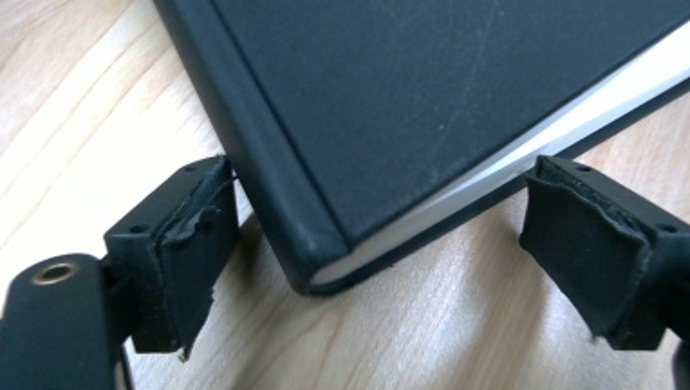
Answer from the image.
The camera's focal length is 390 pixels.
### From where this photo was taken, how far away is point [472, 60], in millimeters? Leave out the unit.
86

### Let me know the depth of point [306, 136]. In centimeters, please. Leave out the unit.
8.1

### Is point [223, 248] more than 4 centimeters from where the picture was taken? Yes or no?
Yes.

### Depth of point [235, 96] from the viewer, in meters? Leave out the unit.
0.084

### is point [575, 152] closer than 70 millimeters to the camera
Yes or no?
No.

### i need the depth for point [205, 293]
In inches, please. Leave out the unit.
2.9

